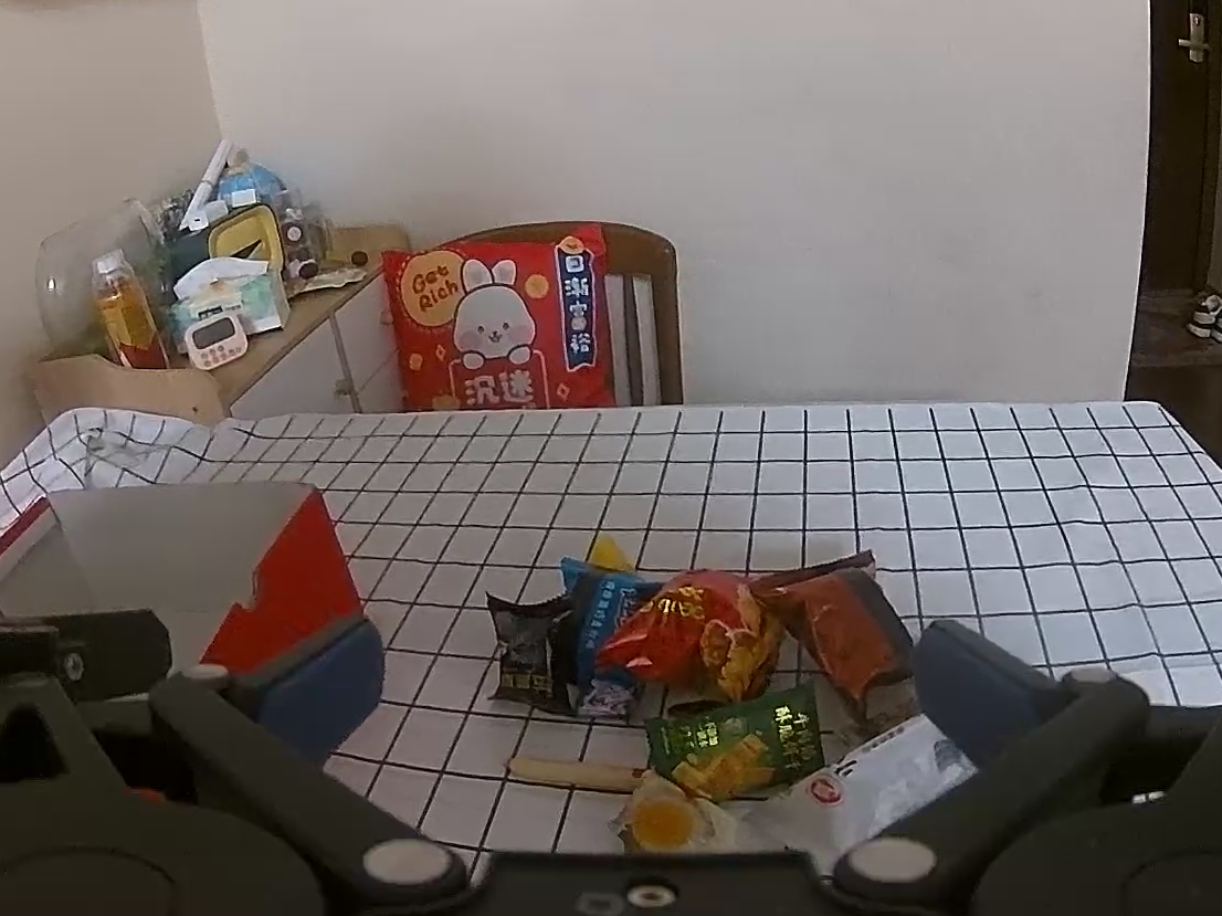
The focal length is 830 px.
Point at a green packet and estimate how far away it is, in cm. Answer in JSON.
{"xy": [735, 750], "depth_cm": 38.4}
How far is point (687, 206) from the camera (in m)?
1.291
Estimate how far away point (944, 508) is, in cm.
58.8
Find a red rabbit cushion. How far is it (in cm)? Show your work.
Pixel: (495, 322)
Edges: (395, 328), (603, 315)
Apparent size = √((603 − 395)² + (328 − 315)²) = 208 px
True size ≈ 33.5 cm
Depth = focal length × true size / apparent size = 830 × 33.5 / 208 = 133.7 cm
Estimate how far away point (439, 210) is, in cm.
133.7
